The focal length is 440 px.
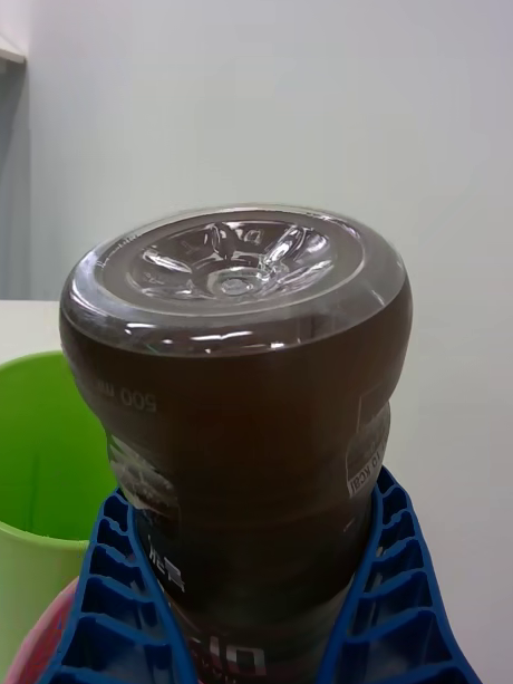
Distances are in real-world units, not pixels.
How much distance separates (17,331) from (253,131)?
49.6 centimetres

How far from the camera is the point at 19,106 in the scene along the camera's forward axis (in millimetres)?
1140

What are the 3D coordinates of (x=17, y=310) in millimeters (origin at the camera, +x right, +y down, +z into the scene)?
(-408, -53, 741)

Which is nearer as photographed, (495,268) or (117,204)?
(495,268)

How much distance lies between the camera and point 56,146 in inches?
35.94

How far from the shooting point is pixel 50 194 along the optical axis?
3.156 feet

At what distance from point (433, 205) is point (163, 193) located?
1.172 feet

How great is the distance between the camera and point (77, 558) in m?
0.216

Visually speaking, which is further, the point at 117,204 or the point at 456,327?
the point at 117,204

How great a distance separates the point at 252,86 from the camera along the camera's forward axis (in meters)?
0.432

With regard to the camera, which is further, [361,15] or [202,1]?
[202,1]

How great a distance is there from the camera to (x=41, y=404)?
332mm

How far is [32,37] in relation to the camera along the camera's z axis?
3.287 feet

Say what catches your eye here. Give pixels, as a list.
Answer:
- bottle (234, 433)

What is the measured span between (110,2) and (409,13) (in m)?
0.548

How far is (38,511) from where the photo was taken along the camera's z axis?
35.1cm

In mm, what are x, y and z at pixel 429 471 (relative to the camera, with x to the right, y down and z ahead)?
(149, 111, 375)

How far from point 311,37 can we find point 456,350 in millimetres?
294
